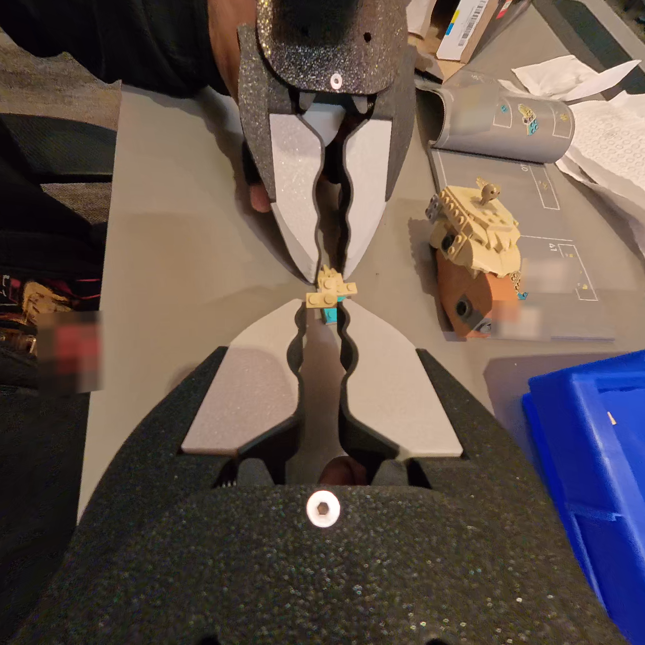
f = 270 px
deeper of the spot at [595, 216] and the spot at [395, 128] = the spot at [595, 216]
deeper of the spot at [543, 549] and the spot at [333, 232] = the spot at [333, 232]
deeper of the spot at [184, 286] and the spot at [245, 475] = the spot at [184, 286]
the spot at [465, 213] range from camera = 0.166 m
